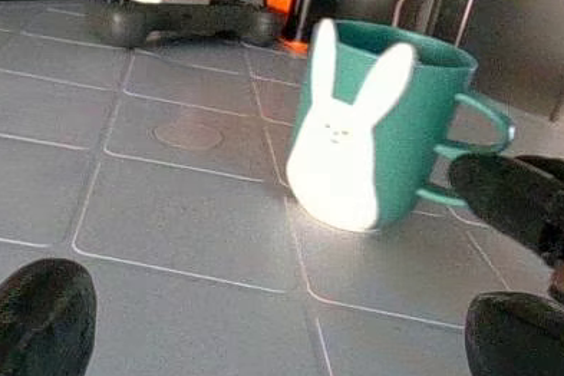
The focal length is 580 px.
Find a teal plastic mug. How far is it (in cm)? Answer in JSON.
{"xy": [379, 101], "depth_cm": 26.9}
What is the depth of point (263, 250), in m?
0.285
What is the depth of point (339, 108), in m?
0.280
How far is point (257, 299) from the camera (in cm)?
25.1
